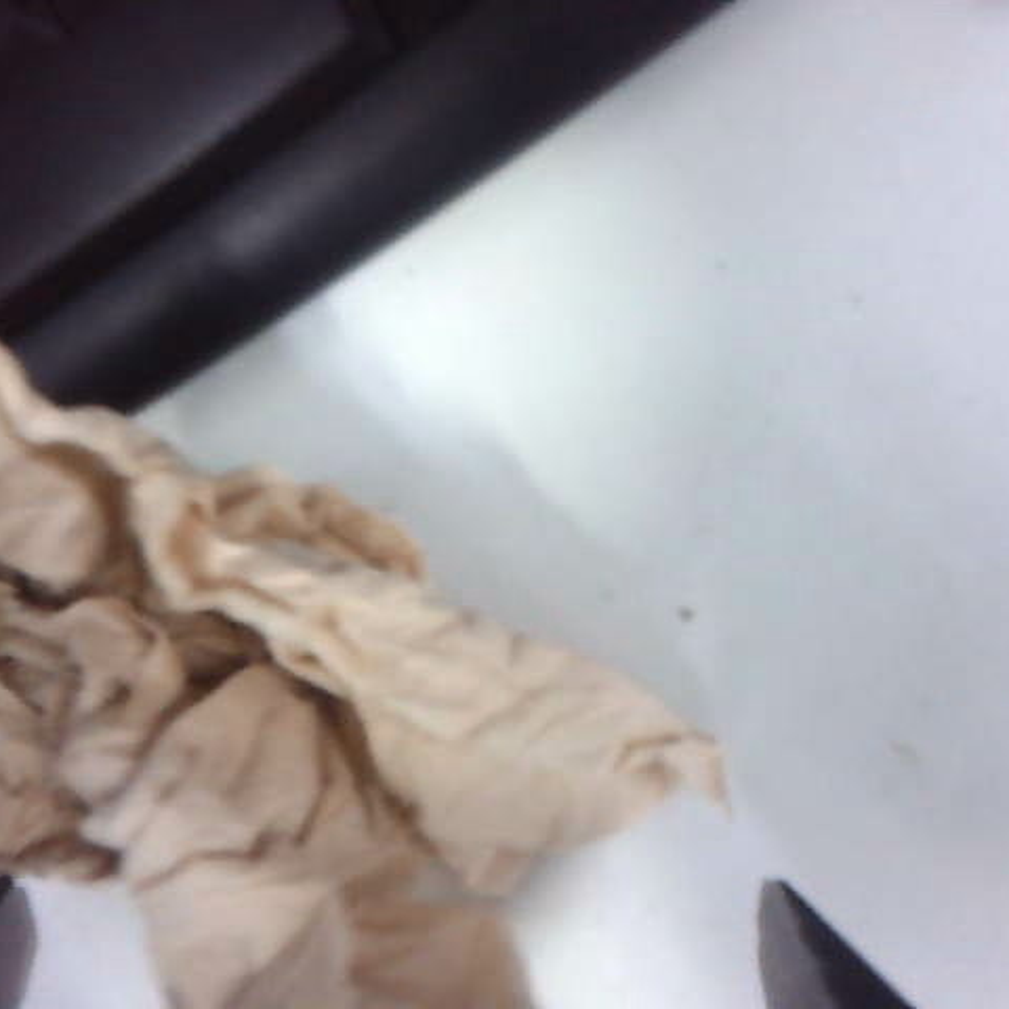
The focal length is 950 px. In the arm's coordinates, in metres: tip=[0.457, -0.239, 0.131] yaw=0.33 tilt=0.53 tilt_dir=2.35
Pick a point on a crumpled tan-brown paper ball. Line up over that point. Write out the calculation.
Crumpled tan-brown paper ball: pixel (234, 736)
Spot straight below the gripper: (430, 836)
Offset right in the picture: about -0.019 m
Offset up in the picture: about 0.012 m
Picture right, in the arm's axes = (cos(yaw), sin(yaw)) = (cos(0.33), sin(0.33)) = (0.946, 0.324)
Picture up, in the arm's axes = (-sin(yaw), cos(yaw)) = (-0.324, 0.946)
Move = offset right * picture right + offset up * picture up = -0.019 * (0.946, 0.324) + 0.012 * (-0.324, 0.946) = (-0.022, 0.005) m
Goal = tip + move = (0.457, -0.239) + (-0.022, 0.005) = (0.435, -0.234) m
Length of the move = sqrt((-0.022)^2 + 0.005^2) = 0.023 m
Lined up already (within 0.02 m)? 0.023 >= 0.02, so no
